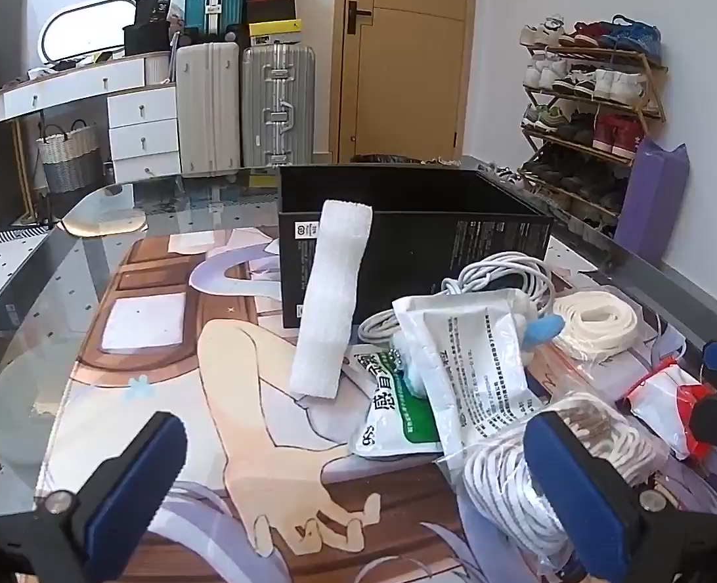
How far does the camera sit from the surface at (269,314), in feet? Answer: Roughly 0.8ft
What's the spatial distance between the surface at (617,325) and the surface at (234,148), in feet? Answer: Roughly 6.1ft
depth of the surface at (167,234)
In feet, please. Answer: Roughly 1.2ft
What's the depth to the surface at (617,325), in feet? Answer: Roughly 0.8ft
